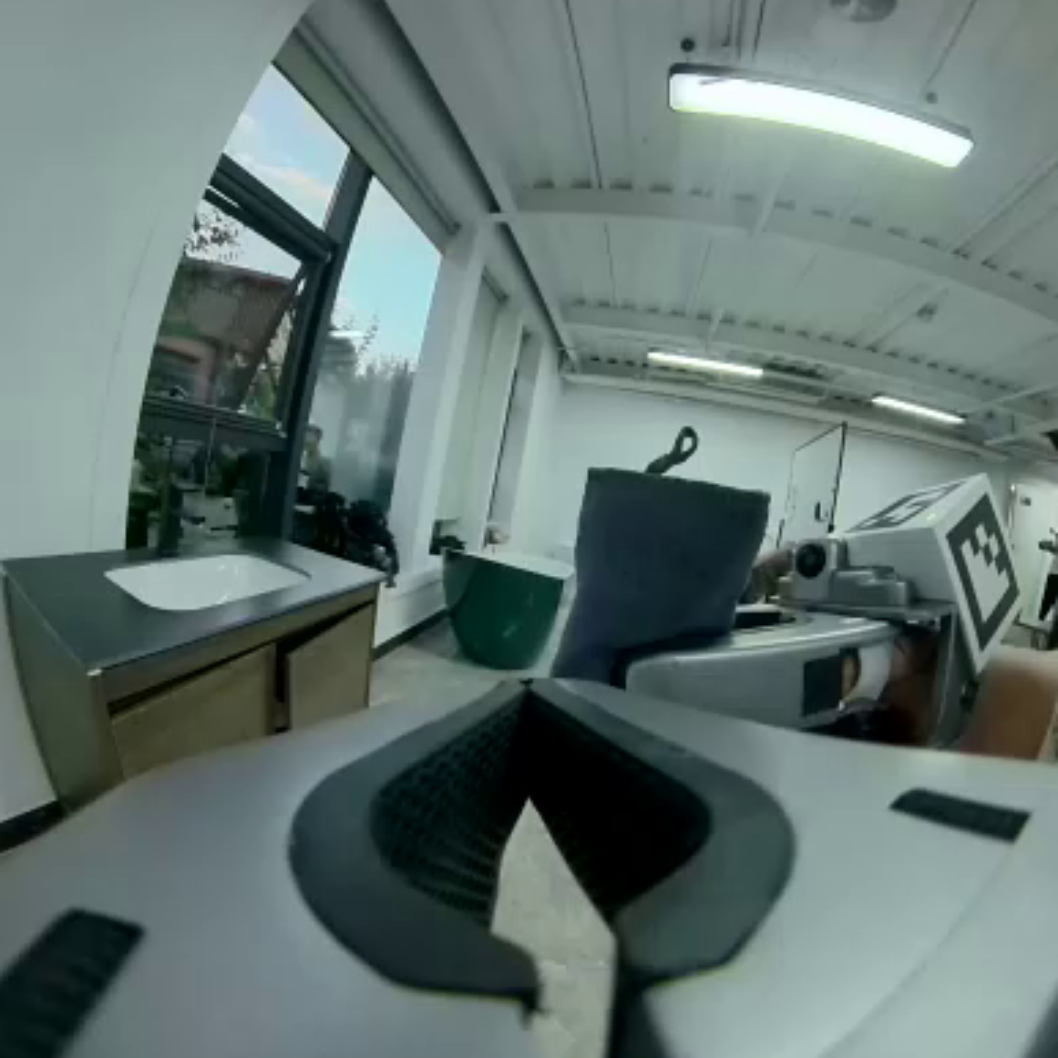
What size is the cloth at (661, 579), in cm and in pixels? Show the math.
Physical span ≈ 5.9 cm
Endpoints: (648, 654), (680, 479)
Span in pixels = sqrt((680 - 648)^2 + (654 - 479)^2) = 178 px
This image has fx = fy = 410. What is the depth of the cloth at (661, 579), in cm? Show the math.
Distance from the camera = focal length * physical span / span in pixels = 410 * 5.9 / 178 = 13.6 cm
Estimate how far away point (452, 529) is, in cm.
328.8
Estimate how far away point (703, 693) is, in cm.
12.0
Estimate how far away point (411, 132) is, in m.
1.647
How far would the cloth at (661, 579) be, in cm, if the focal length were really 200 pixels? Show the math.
Distance from the camera = focal length * physical span / span in pixels = 200 * 5.9 / 178 = 6.6 cm
